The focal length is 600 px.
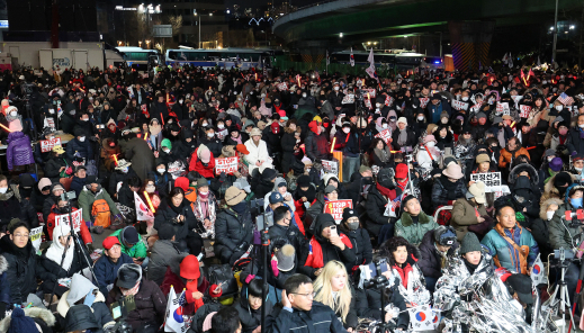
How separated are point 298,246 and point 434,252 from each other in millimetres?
1640

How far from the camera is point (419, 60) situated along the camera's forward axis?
5301 cm

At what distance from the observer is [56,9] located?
45063mm

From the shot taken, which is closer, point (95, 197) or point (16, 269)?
point (16, 269)

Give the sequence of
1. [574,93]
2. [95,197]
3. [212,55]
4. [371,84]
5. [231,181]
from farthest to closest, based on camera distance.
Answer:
[212,55] → [371,84] → [574,93] → [231,181] → [95,197]

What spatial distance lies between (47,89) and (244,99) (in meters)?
7.64

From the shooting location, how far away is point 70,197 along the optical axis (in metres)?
8.93

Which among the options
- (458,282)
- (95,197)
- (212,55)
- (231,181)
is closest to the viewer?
(458,282)

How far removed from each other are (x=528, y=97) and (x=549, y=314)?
973 centimetres

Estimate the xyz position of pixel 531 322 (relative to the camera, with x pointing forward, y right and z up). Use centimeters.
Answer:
(636, 251, -163)

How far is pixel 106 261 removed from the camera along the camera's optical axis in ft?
21.9

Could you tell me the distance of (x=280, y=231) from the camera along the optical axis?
7433mm

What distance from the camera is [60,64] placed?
4218 centimetres

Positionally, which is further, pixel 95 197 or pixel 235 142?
pixel 235 142

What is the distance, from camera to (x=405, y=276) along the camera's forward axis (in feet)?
22.0

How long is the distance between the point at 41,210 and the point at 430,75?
79.9 ft

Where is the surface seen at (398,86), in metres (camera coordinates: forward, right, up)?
(22.50, 3.96, 2.99)

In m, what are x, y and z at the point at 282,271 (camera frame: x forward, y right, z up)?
(6.82, -0.10, -1.20)

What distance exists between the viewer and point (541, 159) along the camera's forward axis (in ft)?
40.6

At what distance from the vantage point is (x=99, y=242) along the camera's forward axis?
8.37 metres

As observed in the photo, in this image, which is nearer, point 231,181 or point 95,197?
point 95,197

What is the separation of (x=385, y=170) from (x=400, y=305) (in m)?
3.32

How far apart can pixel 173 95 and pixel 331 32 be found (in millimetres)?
36252
